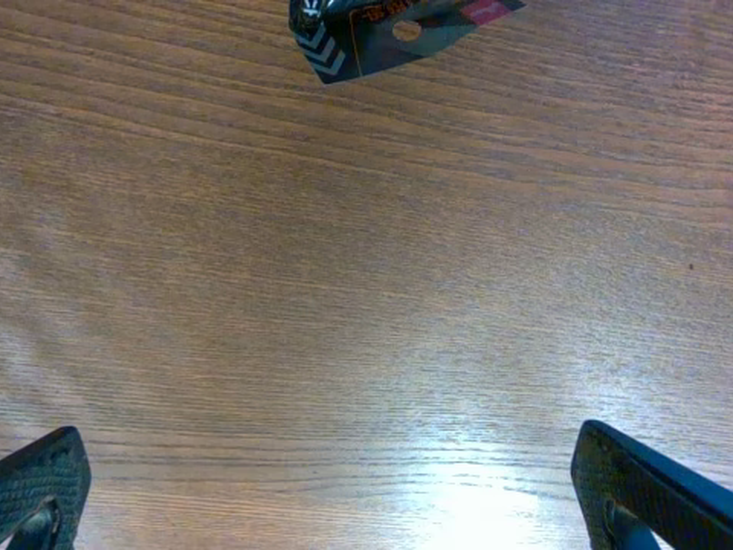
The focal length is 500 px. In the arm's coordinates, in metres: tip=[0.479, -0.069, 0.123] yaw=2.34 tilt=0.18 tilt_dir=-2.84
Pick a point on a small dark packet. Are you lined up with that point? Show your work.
Small dark packet: pixel (396, 23)
Spot straight below the gripper: (308, 264)
Gap right in the picture ~ 0.031 m
Gap up in the picture ~ 0.094 m
Picture right, in the arm's axes = (cos(yaw), sin(yaw)) = (cos(2.34), sin(2.34)) = (-0.696, 0.718)
Picture up, in the arm's axes = (-sin(yaw), cos(yaw)) = (-0.718, -0.696)
Move = gap right * picture right + gap up * picture up = 0.031 * (-0.696, 0.718) + 0.094 * (-0.718, -0.696) = (-0.089, -0.043) m
Goal = tip + move = (0.479, -0.069) + (-0.089, -0.043) = (0.390, -0.112) m
Length of the move = sqrt((-0.089)**2 + (-0.043)**2) = 0.099 m
Lined up (within 0.02 m)? 0.099 >= 0.02, so no
